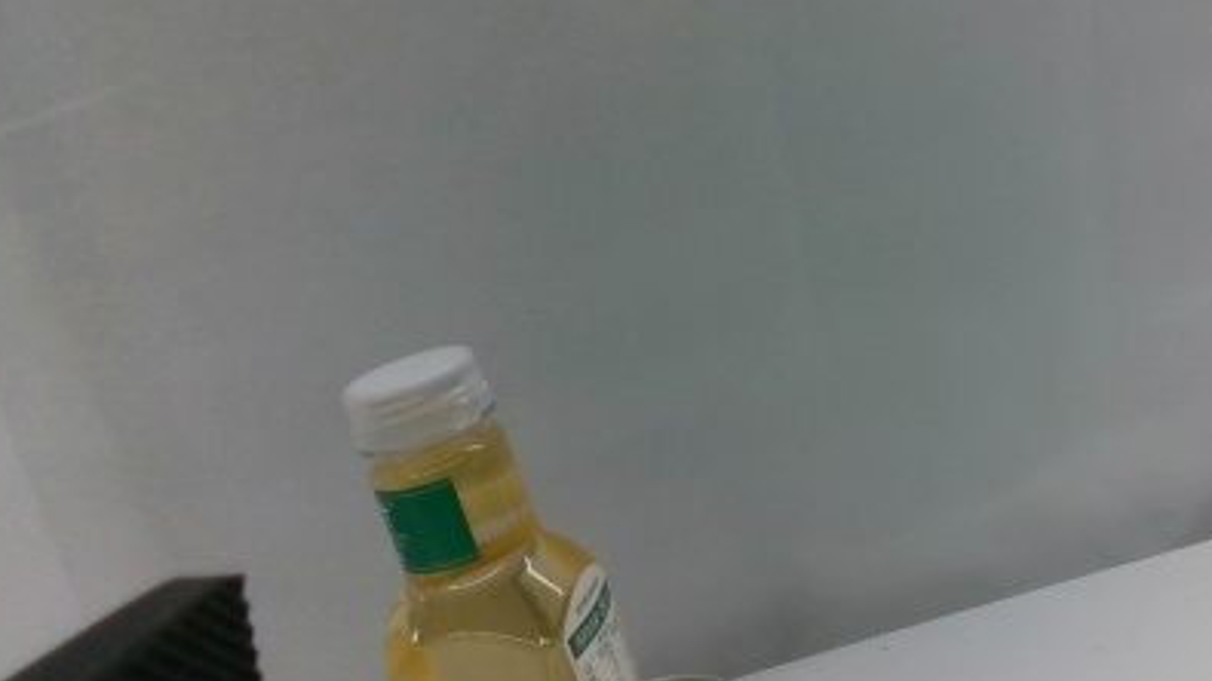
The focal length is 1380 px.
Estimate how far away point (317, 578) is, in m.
0.61
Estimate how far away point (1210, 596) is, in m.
0.58
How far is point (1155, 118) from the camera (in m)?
0.62
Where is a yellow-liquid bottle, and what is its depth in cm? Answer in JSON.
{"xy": [501, 645], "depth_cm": 40.5}
